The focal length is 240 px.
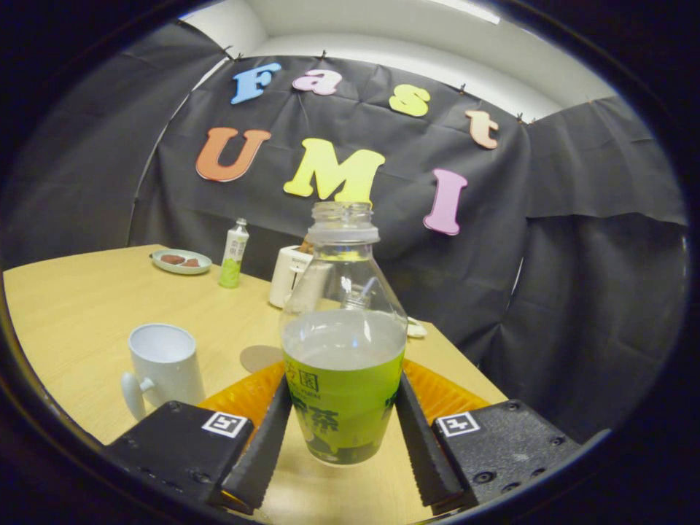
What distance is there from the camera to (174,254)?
654 millimetres

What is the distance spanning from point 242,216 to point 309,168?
332 millimetres

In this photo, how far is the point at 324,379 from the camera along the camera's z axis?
0.286 feet

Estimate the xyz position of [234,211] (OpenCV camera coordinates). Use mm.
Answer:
(-443, -226, 808)

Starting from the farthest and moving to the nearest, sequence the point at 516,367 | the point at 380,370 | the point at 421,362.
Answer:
the point at 516,367
the point at 421,362
the point at 380,370

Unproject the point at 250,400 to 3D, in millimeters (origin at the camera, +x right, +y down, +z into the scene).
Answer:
(-47, 75, 85)

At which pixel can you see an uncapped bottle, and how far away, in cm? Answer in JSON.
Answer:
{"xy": [344, 364], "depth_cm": 8.7}

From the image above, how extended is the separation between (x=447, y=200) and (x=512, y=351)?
0.78 m

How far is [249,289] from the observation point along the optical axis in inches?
25.61

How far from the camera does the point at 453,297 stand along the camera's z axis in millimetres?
893

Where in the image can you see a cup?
[163, 364]

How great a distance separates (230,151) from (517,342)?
4.949 ft

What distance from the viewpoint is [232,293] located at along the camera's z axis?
1.850 ft

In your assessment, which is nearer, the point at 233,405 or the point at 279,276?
the point at 233,405

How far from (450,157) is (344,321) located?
1.07 meters

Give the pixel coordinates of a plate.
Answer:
(181, 262)

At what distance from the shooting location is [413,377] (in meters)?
0.11

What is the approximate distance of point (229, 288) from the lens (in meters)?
0.59

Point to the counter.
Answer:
[77, 292]

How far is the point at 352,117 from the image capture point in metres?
0.84

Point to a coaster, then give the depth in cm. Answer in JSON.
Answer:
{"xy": [259, 357], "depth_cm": 31.3}

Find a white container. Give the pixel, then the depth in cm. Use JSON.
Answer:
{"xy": [289, 275], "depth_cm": 52.5}

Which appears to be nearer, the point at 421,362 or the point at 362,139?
the point at 421,362
